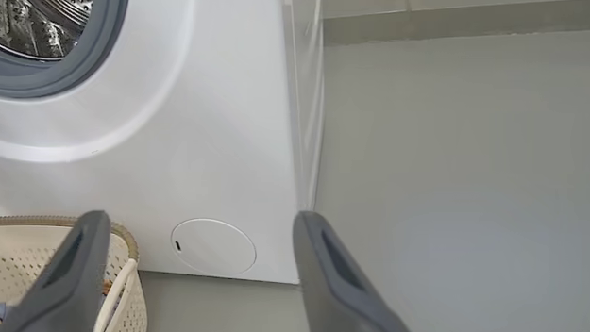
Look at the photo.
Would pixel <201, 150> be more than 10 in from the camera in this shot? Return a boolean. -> true
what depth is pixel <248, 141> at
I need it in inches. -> 17.5 in
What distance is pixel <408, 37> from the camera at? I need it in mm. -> 1139 mm
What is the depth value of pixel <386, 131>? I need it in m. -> 0.868 m
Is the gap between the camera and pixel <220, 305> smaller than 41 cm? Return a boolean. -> false
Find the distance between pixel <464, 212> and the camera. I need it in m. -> 0.701 m
